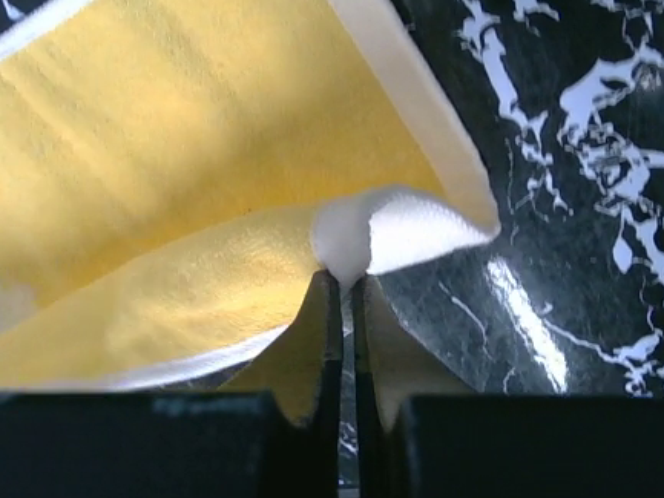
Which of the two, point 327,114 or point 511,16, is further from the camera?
Point 327,114

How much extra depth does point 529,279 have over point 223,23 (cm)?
4.5 centimetres

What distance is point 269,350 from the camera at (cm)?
9.7 centimetres

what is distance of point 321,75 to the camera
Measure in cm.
19.1 centimetres

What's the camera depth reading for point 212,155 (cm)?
22.7 centimetres

